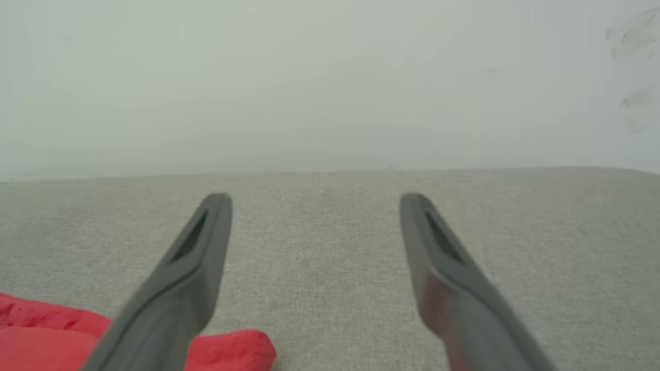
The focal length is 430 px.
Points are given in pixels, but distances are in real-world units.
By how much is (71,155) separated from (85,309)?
0.57m

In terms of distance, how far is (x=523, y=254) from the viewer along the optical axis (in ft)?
1.22

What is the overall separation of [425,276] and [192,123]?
687 mm

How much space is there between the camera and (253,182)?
20.53 inches

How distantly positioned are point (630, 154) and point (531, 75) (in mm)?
214

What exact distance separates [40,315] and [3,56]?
1.999 ft

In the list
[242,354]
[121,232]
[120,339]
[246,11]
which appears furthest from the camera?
[246,11]

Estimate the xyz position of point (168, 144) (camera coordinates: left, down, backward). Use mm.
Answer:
(286, -73, -735)

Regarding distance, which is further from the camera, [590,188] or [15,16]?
[15,16]

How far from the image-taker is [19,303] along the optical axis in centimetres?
30.3

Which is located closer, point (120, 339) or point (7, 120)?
point (120, 339)

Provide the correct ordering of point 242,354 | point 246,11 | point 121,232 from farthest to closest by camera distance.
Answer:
point 246,11
point 121,232
point 242,354

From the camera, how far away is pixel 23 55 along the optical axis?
0.68 metres

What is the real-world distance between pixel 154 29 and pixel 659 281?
0.69 metres

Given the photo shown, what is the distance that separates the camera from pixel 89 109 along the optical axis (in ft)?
2.35

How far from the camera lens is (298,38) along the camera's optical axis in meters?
0.63

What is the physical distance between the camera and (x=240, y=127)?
2.322 feet

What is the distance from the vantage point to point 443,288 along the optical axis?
8.0cm

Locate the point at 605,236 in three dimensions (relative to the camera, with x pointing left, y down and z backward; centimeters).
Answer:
(-24.7, 4.6, -38.8)

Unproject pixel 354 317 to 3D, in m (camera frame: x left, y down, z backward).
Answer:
(-0.018, 0.098, -0.316)

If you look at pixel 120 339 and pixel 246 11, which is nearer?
pixel 120 339

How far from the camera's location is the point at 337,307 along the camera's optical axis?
32.5 centimetres

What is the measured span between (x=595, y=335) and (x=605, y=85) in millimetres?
469
